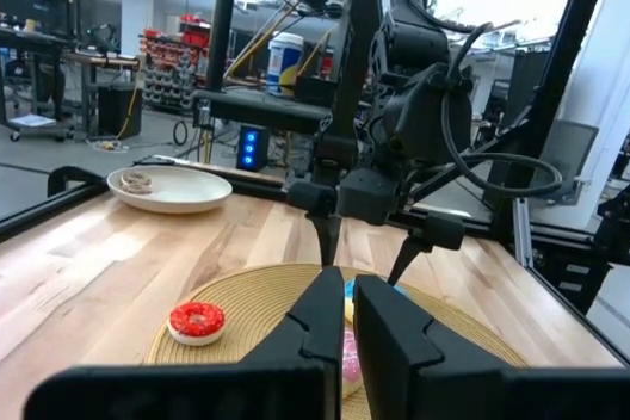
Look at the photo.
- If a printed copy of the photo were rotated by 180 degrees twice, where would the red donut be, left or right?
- Left.
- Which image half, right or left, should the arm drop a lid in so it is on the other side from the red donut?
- Right.
